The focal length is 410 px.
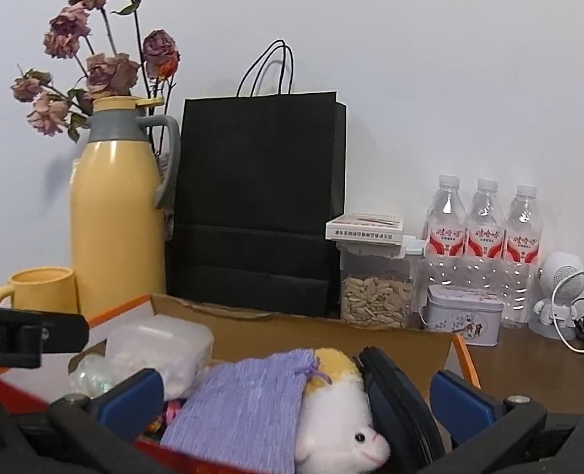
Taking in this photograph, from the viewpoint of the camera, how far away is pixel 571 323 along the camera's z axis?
1.775 ft

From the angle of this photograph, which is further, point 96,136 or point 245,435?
point 96,136

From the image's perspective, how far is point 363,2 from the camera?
61.2cm

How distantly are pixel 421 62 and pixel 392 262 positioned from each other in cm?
33.7

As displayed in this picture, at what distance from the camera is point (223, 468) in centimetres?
16.7

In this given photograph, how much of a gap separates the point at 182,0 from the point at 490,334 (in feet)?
2.62

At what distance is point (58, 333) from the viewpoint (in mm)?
142

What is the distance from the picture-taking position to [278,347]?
39.9 centimetres

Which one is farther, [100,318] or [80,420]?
[100,318]

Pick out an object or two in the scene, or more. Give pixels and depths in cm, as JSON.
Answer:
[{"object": "purple pouch", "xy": [242, 413], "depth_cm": 25.7}]

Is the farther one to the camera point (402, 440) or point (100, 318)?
point (100, 318)

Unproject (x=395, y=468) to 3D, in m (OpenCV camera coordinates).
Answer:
(0.063, 0.139, 0.214)

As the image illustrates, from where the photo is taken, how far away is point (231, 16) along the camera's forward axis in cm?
67.7

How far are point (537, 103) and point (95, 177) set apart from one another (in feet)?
2.21

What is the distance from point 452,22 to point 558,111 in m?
0.23

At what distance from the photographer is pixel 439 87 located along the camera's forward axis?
60.1 centimetres

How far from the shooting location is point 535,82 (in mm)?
553

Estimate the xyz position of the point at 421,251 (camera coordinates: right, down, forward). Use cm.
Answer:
(16.9, 1.7, 51.8)
